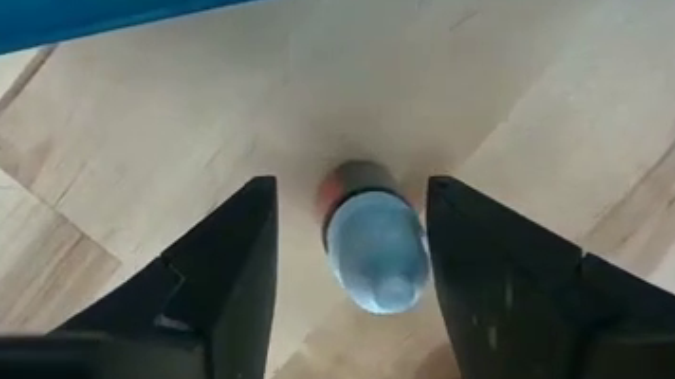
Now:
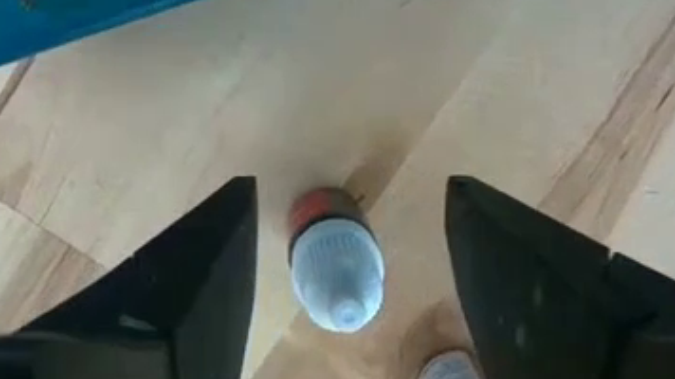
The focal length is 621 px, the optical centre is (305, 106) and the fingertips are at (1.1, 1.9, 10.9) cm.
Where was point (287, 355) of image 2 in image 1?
[299, 372]
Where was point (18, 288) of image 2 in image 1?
[24, 271]
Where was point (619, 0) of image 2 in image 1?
out of view
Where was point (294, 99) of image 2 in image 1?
[335, 106]
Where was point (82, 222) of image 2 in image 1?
[99, 210]
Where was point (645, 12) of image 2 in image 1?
out of view
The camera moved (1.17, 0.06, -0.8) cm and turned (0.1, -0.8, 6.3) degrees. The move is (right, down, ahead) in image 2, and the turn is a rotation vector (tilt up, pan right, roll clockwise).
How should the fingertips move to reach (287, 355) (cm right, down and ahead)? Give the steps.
Same point in image 1: (299, 372)
Lens distortion: small
Without the rotation = (299, 372) rotated by (-0.1, 0.8, -6.3) degrees = (337, 372)
Shift in x = 337 - 287 = 50 px
Pixels from centre = 337 - 305 = 32 px
Depth = (focal length · move right - pixels from centre · move ahead) / shift = (621 · 1.17 - 32 · (-0.8)) / 50 = (726.57 - (-25.6)) / 50 = 752.17 / 50 = 15.0 cm
Right of the camera = (x - centre x) · depth / focal length = (287 - 305) · 15.0 / 621 = -0.4 cm
Down from the camera = (y - centre y) · depth / focal length = (355 - 106) · 15.0 / 621 = 6.0 cm
From the fingertips = (right, down, depth) - fingertips = (-0.4, 6.0, 15.0) - (1.1, 1.9, 10.9) = (-1.5, 4.1, 4.1) cm
Between the fingers? no
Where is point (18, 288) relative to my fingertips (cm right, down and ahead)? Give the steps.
Same point in image 1: (24, 271)
Lens distortion: small
Without the rotation = (24, 271) rotated by (-0.1, 0.8, -6.3) degrees = (54, 300)
Shift in x = 54 - 18 = 36 px
Pixels from centre = 54 - 305 = -251 px
Depth = (focal length · move right - pixels from centre · move ahead) / shift = (621 · 1.17 - (-251) · (-0.8)) / 36 = (726.57 - 200.8) / 36 = 525.77 / 36 = 14.6 cm
Right of the camera = (x - centre x) · depth / focal length = (18 - 305) · 14.6 / 621 = -6.7 cm
Down from the camera = (y - centre y) · depth / focal length = (288 - 106) · 14.6 / 621 = 4.3 cm
From the fingertips = (right, down, depth) - fingertips = (-6.7, 4.3, 14.6) - (1.1, 1.9, 10.9) = (-7.8, 2.4, 3.7) cm
Between the fingers? no
